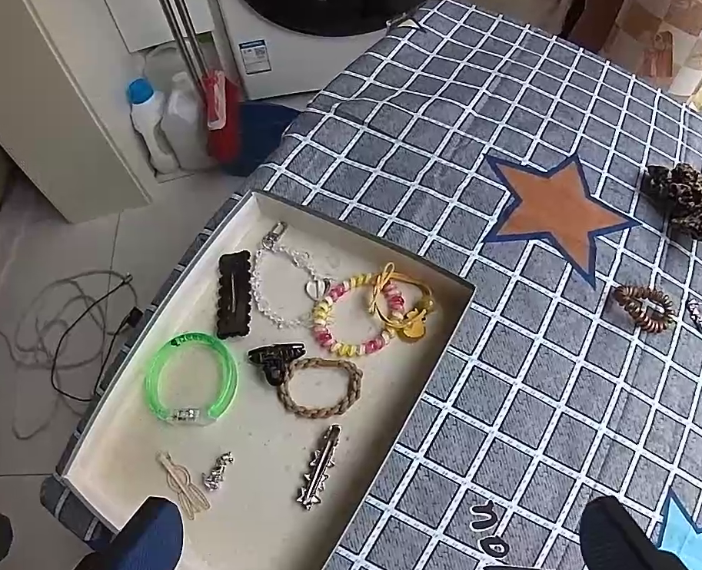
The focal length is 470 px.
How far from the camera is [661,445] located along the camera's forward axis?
31.3 cm

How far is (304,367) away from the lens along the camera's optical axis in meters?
0.359

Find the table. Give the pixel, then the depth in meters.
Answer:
[585,97], 0.497 meters

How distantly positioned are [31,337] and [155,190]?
1.702 ft

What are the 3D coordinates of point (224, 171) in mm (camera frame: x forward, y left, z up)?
(1218, 338, 311)

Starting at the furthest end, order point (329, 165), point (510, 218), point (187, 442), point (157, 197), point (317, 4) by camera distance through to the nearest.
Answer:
point (157, 197) → point (317, 4) → point (329, 165) → point (510, 218) → point (187, 442)

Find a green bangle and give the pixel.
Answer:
(191, 378)

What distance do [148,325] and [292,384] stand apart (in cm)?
12.7

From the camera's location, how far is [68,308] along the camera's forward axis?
1.069 meters

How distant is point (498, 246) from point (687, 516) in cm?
29.0

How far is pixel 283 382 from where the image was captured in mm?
346

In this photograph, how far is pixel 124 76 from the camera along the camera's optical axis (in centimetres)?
103.7

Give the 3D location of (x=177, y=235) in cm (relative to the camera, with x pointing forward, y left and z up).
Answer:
(113.8, 43.4, 13.6)

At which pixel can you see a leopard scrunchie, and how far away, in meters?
(689, 201), 0.381 meters

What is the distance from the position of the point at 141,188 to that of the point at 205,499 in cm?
101.5

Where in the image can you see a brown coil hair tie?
(644,306)

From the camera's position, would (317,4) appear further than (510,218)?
Yes

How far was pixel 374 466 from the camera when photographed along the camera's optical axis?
0.322 m

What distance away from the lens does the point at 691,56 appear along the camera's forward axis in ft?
1.860

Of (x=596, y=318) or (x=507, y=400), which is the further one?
(x=596, y=318)

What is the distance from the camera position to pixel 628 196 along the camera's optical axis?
426 mm
